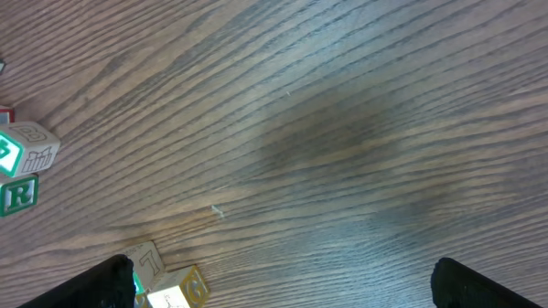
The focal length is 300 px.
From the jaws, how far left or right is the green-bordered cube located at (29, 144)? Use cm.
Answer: 19.3 centimetres left
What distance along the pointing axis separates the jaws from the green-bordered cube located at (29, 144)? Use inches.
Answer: Approximately 5.1 inches
